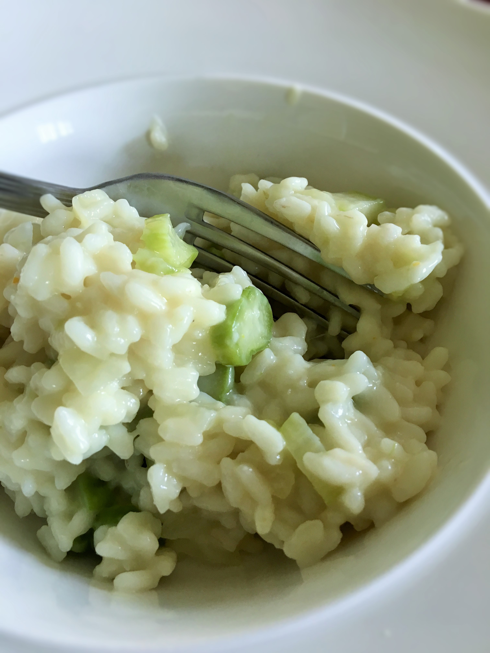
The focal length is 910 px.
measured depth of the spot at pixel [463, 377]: 8 inches
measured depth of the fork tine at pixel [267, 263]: 8 inches
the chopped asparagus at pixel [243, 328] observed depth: 7 inches
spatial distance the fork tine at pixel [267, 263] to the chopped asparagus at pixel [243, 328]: 1 inch
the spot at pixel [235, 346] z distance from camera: 7 inches
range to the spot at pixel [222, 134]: 9 inches
